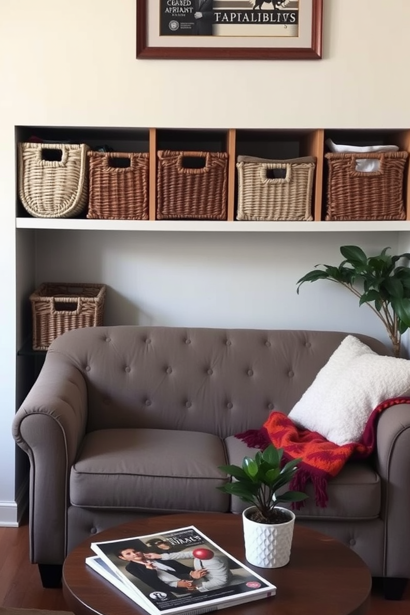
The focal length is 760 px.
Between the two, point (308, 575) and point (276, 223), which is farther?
point (276, 223)

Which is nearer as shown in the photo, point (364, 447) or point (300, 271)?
point (364, 447)

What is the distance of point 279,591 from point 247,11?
87.9 inches

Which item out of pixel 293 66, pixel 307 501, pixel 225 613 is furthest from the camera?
pixel 293 66

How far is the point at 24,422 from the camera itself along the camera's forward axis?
2518mm

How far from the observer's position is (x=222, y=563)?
1795mm

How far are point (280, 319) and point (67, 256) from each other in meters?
1.01

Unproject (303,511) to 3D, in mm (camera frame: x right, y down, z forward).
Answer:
(323, 670, 2510)

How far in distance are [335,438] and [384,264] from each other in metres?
0.81

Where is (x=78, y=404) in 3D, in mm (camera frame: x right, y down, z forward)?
(-466, 357, 2789)

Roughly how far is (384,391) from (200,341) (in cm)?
79

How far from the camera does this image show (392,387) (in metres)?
2.72

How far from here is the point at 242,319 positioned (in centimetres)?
348

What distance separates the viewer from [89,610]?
163cm

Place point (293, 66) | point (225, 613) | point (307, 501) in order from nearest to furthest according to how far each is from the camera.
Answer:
point (225, 613) < point (307, 501) < point (293, 66)

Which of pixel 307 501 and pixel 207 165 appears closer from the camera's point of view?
pixel 307 501

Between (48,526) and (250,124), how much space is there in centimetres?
171

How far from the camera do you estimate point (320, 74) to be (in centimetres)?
305

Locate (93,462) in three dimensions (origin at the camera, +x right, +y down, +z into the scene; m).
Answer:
(-0.38, 0.52, 2.56)

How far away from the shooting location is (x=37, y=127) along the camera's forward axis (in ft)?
10.3

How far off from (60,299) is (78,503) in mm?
978

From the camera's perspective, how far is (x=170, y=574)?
5.66 feet

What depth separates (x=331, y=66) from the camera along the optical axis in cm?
305
